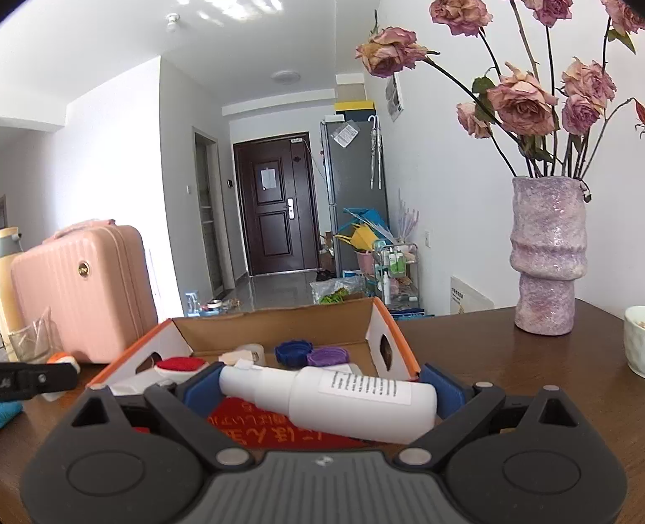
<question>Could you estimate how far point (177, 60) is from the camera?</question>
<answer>about 2.45 metres</answer>
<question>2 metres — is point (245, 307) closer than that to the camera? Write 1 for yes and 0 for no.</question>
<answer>0</answer>
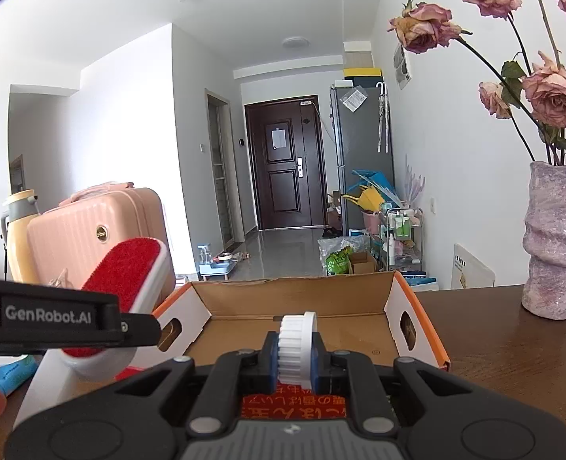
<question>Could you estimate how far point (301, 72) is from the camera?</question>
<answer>about 4.23 metres</answer>
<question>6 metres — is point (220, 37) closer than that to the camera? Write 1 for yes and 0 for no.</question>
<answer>1</answer>
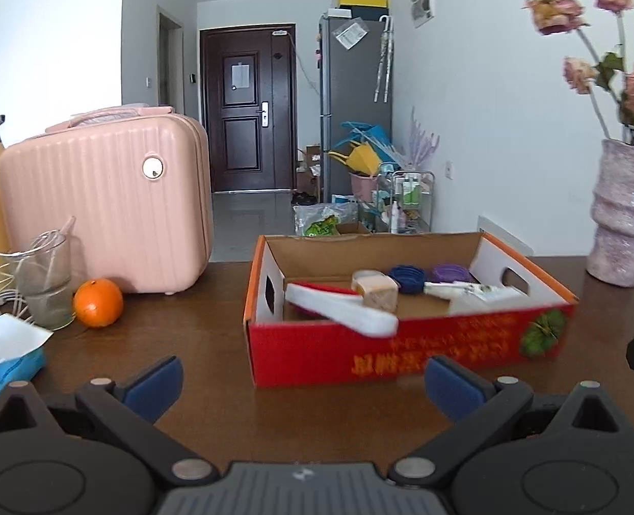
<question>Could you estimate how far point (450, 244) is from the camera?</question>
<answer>about 0.54 metres</answer>
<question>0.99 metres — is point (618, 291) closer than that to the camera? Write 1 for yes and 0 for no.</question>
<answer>1</answer>
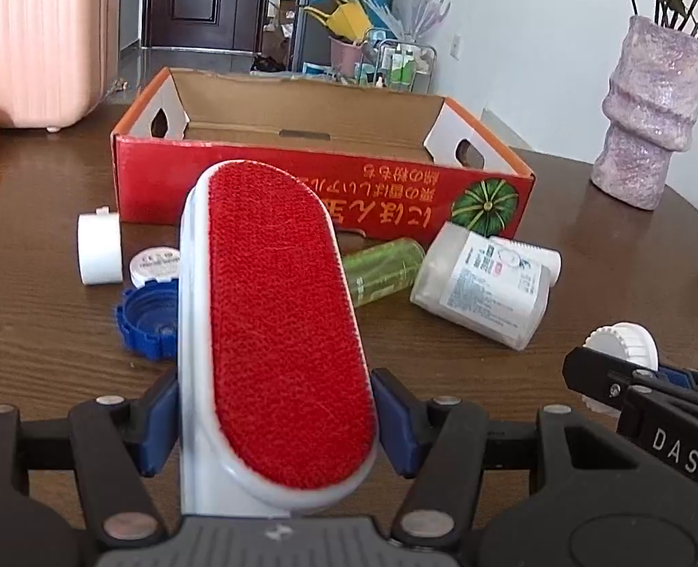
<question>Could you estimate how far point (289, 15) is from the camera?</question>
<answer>about 3.42 metres</answer>
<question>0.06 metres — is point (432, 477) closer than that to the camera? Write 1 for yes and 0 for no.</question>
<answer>0</answer>
